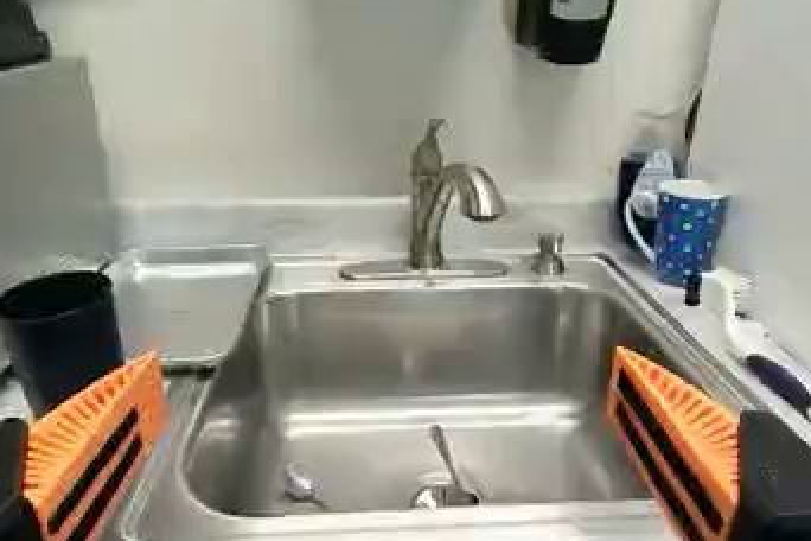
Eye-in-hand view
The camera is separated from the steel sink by 88.2 centimeters.
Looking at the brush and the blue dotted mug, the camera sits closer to the brush.
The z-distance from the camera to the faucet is 79.9 centimeters.
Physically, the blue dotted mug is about 15.5 centimeters in length.
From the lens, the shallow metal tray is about 87.2 centimeters away.
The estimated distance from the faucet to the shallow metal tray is 33.9 centimeters.
